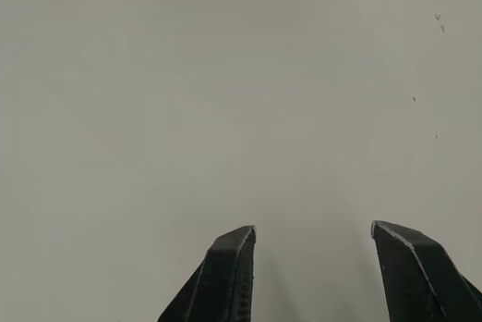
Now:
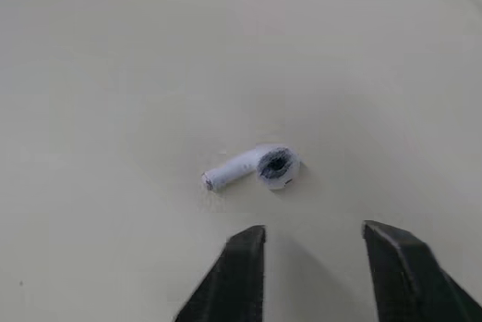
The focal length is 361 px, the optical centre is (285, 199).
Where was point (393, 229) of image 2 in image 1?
on the gripper
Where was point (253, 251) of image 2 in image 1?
on the gripper
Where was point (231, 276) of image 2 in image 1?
on the gripper
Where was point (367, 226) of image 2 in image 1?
on the gripper
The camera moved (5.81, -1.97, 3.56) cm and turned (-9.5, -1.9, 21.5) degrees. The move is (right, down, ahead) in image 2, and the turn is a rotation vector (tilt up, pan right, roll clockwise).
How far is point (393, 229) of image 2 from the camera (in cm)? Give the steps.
Match in image 1: it moves with the camera, so can't triangulate
Estimated depth ≈ 8.9 cm
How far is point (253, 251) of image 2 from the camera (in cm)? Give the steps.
Match in image 1: it moves with the camera, so can't triangulate
Estimated depth ≈ 7.8 cm
